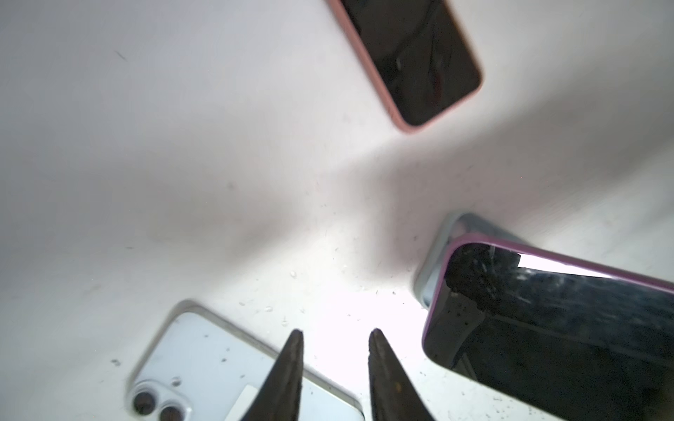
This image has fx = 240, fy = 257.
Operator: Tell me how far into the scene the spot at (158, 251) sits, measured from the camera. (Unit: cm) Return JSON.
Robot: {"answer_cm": 15}
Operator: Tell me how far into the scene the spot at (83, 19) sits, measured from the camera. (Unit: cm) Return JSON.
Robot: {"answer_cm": 15}
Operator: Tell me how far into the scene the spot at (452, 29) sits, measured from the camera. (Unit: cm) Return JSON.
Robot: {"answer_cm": 17}
